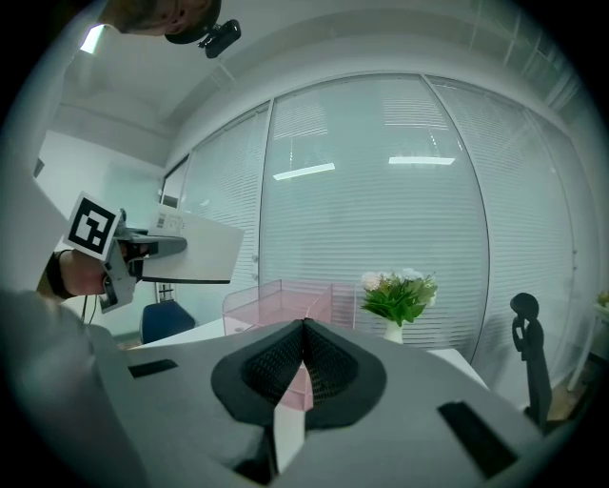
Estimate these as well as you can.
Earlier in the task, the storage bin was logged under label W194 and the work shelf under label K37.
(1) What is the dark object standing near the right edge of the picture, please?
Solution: A dark, figure-shaped statue
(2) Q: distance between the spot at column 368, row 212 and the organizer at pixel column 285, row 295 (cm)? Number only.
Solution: 47.3
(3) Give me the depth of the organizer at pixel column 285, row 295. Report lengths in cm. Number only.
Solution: 54.3
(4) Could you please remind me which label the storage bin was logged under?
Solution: The storage bin was logged under label W194.
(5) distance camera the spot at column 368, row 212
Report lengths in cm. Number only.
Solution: 55.2
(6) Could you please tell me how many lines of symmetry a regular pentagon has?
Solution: A regular pentagon has five lines of symmetry.
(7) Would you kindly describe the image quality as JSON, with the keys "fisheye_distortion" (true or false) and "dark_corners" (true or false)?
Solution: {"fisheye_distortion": true, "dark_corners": true}
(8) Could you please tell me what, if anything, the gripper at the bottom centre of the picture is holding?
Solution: The gripper at the bottom centre does not appear to be holding anything.
